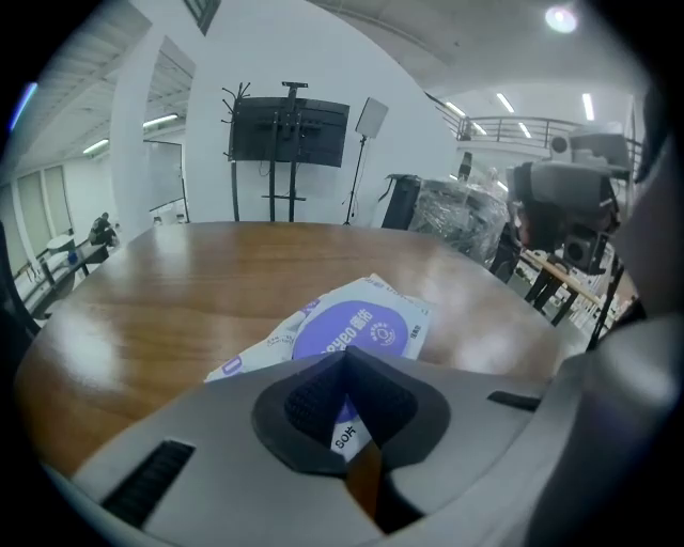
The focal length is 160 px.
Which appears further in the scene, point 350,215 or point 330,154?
point 350,215

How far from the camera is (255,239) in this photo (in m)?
0.323

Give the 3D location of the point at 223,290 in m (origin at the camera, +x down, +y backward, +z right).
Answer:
(0.025, -0.187, -0.160)

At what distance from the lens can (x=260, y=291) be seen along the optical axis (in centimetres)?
19.9

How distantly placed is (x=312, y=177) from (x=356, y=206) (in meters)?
0.716

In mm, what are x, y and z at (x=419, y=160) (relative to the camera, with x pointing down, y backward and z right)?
(-1745, -2110, 1200)

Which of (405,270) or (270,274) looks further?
(405,270)

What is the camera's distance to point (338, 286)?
23.2cm

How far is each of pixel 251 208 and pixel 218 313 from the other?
202.5cm

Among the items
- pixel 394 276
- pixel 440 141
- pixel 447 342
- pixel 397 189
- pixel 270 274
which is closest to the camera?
pixel 447 342

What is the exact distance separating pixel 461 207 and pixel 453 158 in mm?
2612

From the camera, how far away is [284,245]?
32.0 cm

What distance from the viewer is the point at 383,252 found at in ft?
1.168

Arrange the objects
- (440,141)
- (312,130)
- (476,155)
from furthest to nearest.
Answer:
(476,155) > (440,141) > (312,130)

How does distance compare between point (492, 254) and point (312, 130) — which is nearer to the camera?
point (492, 254)

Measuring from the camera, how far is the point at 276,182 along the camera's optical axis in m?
1.657

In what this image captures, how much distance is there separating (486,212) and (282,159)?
1729 mm

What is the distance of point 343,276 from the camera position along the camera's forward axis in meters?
0.256

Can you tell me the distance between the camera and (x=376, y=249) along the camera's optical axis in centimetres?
36.7

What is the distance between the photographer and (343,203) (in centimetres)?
209.0

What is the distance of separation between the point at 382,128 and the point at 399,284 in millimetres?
2455

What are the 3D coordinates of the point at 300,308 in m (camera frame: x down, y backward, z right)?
(0.044, -0.186, -0.051)

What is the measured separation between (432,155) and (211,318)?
10.545 feet
